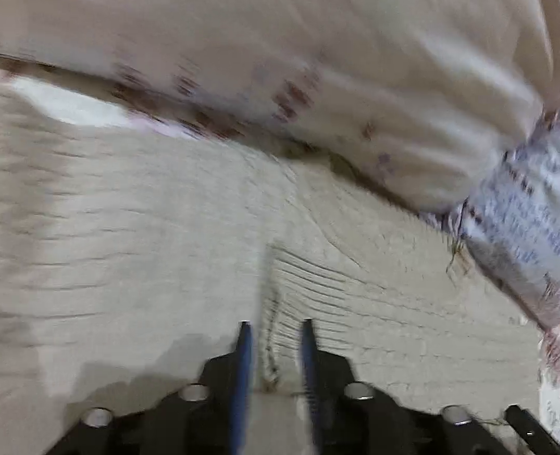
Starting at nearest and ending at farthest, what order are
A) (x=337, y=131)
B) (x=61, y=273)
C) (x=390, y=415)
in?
(x=390, y=415) → (x=61, y=273) → (x=337, y=131)

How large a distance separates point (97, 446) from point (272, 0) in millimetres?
183

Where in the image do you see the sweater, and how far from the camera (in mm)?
(122, 235), 131 mm

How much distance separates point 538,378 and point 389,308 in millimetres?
329

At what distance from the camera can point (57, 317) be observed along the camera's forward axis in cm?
9.9

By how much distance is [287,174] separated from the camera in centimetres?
20.1

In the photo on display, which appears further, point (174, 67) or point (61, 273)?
point (174, 67)

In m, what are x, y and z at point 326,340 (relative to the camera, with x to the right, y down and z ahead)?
(0.024, 0.058, 0.158)

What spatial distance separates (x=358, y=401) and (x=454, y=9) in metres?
0.196

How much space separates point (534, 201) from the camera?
247 millimetres

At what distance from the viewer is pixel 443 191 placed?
0.824 ft

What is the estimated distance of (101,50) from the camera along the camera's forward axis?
149 mm

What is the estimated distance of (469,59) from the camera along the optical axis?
15.6cm

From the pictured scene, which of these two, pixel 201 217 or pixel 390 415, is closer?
pixel 390 415

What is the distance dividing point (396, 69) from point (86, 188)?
17.7cm

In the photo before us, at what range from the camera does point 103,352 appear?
10.4 cm

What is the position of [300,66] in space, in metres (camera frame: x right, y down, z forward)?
(0.012, -0.090, 0.163)

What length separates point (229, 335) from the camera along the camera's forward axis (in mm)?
134
